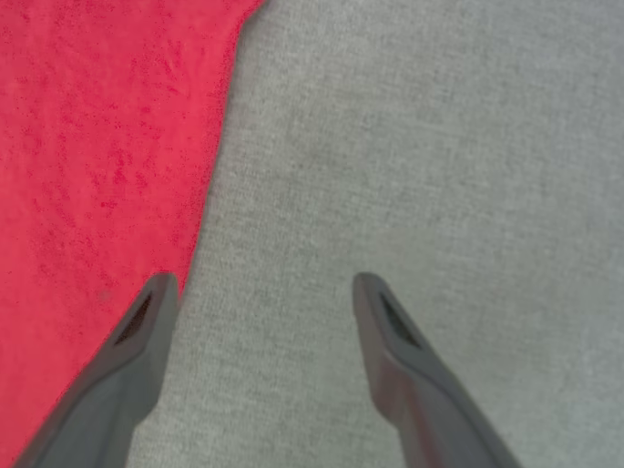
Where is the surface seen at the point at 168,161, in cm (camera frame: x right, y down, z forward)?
(-5.2, -2.6, 15.7)

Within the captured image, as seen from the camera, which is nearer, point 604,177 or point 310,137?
point 310,137

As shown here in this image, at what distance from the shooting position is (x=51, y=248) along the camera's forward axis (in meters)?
0.148

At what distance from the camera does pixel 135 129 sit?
156mm

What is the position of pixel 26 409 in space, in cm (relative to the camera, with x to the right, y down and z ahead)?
(-10.3, 6.4, 14.6)

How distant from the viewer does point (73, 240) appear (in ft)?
0.491

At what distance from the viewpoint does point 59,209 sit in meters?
0.149

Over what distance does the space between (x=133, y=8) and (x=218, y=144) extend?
0.191 ft

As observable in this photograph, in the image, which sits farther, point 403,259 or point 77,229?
point 403,259

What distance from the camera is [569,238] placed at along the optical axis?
189mm

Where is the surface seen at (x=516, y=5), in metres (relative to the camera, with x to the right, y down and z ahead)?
(0.081, -0.091, 0.190)

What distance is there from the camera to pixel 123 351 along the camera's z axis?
3.02 inches

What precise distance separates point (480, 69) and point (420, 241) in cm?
7.2

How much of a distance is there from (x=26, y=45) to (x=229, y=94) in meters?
0.074

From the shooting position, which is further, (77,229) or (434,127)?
(434,127)

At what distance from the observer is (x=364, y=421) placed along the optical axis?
17.1 centimetres

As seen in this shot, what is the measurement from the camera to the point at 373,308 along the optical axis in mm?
95

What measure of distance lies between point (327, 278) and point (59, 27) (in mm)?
133

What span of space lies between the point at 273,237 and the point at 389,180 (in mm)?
49

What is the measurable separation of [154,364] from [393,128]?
12.9cm

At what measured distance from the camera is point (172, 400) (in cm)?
15.6
